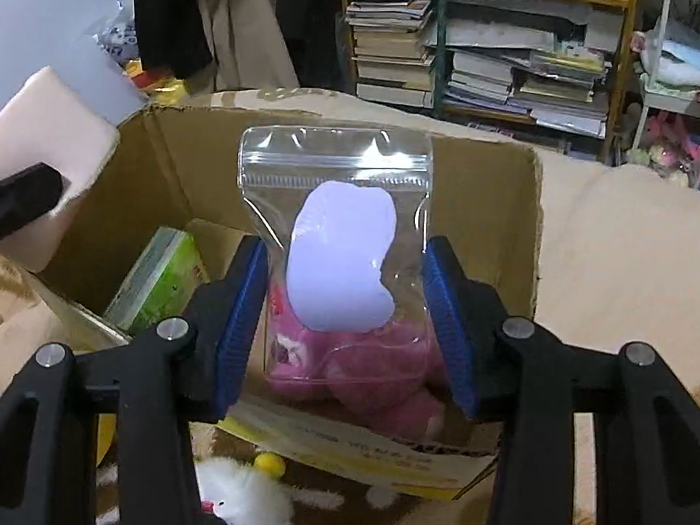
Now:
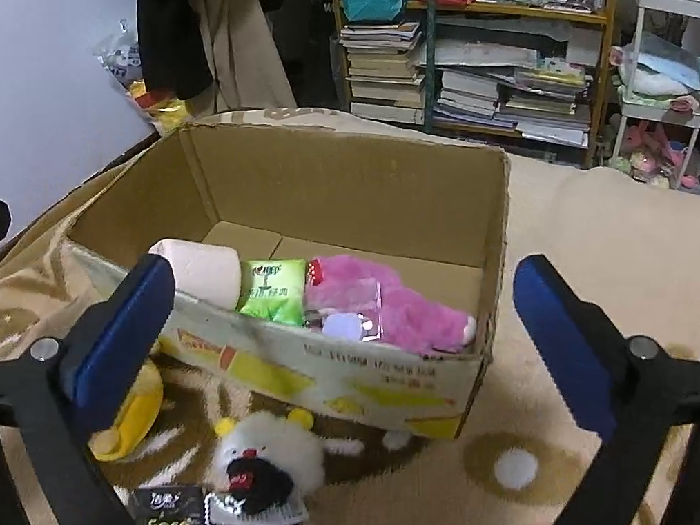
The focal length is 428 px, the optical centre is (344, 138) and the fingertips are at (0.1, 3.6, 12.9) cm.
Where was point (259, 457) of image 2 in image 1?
[216, 514]
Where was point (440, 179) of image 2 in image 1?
[452, 177]
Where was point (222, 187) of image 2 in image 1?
[195, 179]
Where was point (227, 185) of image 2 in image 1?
[201, 177]
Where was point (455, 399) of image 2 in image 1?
[456, 478]
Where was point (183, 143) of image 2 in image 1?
[148, 128]
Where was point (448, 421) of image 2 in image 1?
[446, 490]
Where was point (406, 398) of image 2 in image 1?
[394, 470]
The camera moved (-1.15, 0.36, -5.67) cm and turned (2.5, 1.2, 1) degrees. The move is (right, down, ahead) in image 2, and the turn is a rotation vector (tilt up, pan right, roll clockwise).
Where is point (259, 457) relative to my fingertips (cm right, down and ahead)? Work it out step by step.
Match in image 1: (216, 514)
Lens distortion: too large to triangulate
Depth ≈ 17.3 cm
Right of the camera ≈ -4.4 cm
Down from the camera ≈ 16.6 cm
From the fingertips = (right, down, depth) - fingertips = (-4.4, 16.6, 17.3) - (0.1, 3.6, 12.9) = (-4.5, 13.0, 4.4) cm
Between the fingers? no
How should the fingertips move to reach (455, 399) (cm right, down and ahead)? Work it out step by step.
Match in image 1: (456, 478)
Lens distortion: too large to triangulate
Depth ≈ 15.9 cm
Right of the camera ≈ 4.9 cm
Down from the camera ≈ 11.5 cm
From the fingertips = (right, down, depth) - fingertips = (4.9, 11.5, 15.9) - (0.1, 3.6, 12.9) = (4.8, 7.9, 3.0) cm
Between the fingers? no
